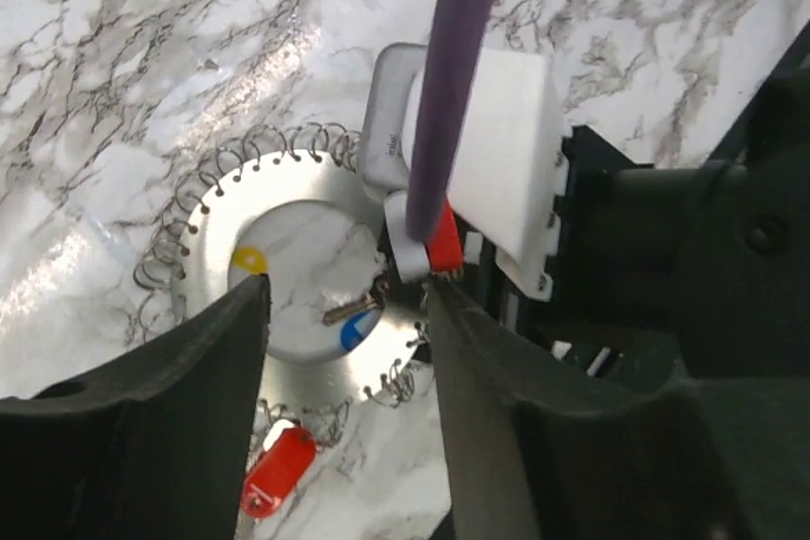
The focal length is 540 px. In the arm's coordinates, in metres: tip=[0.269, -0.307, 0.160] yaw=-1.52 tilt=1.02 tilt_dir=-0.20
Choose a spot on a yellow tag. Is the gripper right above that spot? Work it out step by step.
Yellow tag: pixel (248, 258)
Where the gripper would land: (255, 279)
Offset right in the picture ≈ -0.003 m
Offset up in the picture ≈ 0.011 m
Picture right, in the arm's axes = (cos(yaw), sin(yaw)) = (cos(-1.52), sin(-1.52)) = (0.051, -0.999)
Picture up, in the arm's axes = (-sin(yaw), cos(yaw)) = (0.999, 0.051)
Move = offset right * picture right + offset up * picture up = -0.003 * (0.051, -0.999) + 0.011 * (0.999, 0.051) = (0.011, 0.004) m
Goal = tip + move = (0.269, -0.307) + (0.011, 0.004) = (0.280, -0.303) m
Distance to move = sqrt(0.011^2 + 0.004^2) = 0.012 m
Lined up (within 0.02 m)? 0.012 < 0.02, so yes
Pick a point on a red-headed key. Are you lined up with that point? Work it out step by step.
Red-headed key: pixel (281, 465)
Where the gripper would land: (255, 279)
Offset right in the picture ≈ 0.013 m
Offset up in the picture ≈ -0.094 m
Picture right, in the arm's axes = (cos(yaw), sin(yaw)) = (cos(-1.52), sin(-1.52)) = (0.051, -0.999)
Picture up, in the arm's axes = (-sin(yaw), cos(yaw)) = (0.999, 0.051)
Move = offset right * picture right + offset up * picture up = 0.013 * (0.051, -0.999) + (-0.094) * (0.999, 0.051) = (-0.093, -0.018) m
Goal = tip + move = (0.269, -0.307) + (-0.093, -0.018) = (0.176, -0.325) m
Distance to move = sqrt((-0.093)^2 + (-0.018)^2) = 0.095 m
Lined up (within 0.02 m)? 0.095 >= 0.02, so no
